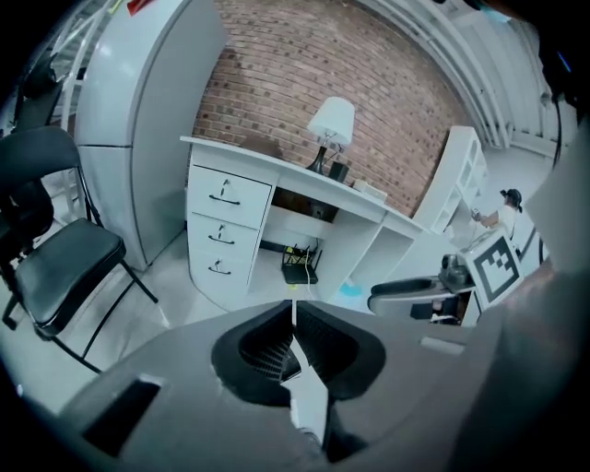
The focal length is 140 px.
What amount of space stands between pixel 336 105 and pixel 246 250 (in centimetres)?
75.5

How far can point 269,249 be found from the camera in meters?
1.222

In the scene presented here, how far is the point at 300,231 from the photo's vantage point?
1.066m

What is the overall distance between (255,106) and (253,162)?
0.678m

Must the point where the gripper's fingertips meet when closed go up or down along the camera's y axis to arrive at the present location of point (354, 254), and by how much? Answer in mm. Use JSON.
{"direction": "down", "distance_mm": 70}

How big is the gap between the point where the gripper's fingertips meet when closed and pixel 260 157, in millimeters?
399

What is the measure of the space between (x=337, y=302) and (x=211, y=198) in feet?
3.126

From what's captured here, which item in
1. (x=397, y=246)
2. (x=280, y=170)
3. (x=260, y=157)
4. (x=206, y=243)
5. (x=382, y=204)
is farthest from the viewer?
(x=397, y=246)

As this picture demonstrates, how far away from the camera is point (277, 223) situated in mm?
1016

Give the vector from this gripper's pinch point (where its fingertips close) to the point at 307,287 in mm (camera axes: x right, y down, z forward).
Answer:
(87, 353, 882)

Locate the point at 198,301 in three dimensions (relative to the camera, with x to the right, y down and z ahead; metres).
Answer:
(-0.513, 0.371, 0.612)

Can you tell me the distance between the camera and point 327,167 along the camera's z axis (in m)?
0.977

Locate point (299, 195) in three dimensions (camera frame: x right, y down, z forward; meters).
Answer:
(0.035, -0.287, 1.060)

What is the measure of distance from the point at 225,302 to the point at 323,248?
798mm

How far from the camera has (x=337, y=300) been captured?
889 millimetres

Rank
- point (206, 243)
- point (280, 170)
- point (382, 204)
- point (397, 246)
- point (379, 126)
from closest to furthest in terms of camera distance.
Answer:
point (280, 170) → point (382, 204) → point (206, 243) → point (397, 246) → point (379, 126)

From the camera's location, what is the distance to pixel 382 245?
891 mm

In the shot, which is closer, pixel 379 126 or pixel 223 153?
pixel 223 153

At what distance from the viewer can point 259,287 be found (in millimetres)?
853

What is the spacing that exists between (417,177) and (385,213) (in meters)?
1.067

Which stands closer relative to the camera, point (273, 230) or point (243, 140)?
point (243, 140)

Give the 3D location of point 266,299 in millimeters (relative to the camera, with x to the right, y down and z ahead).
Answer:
(-170, 408, 795)

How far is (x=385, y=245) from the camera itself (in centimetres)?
86.2

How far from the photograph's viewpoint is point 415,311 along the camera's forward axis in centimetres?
11.7

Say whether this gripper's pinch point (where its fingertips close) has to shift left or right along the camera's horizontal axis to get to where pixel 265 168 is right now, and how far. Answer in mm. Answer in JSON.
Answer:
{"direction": "left", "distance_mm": 107}

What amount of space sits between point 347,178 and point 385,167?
389 millimetres
